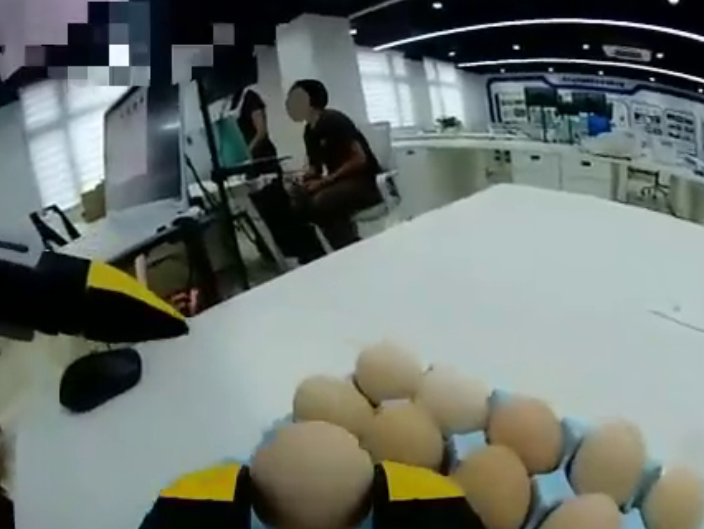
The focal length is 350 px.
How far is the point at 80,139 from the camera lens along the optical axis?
112.59 inches

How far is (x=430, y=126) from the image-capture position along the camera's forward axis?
6.089m

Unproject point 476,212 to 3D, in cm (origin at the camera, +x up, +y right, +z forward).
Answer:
(11.2, 26.1, 69.3)

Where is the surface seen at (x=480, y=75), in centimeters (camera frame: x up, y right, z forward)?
(397.6, 273.9, 617.5)

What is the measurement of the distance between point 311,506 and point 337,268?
413 millimetres

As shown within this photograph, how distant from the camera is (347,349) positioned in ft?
0.998

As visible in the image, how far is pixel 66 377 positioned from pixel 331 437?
0.311 meters

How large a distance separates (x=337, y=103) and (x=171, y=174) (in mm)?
4037

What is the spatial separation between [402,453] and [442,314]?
8.56 inches

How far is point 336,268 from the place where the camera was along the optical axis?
489 mm

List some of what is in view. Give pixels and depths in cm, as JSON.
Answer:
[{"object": "tan egg", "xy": [311, 465], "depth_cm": 8.8}]

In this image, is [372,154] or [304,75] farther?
[304,75]

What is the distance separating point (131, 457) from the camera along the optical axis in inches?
7.56

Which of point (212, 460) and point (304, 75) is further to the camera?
point (304, 75)

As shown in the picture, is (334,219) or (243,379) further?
(334,219)

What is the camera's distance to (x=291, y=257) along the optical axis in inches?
82.67

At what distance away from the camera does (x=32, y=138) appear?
2440 millimetres

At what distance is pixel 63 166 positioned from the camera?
277.7cm
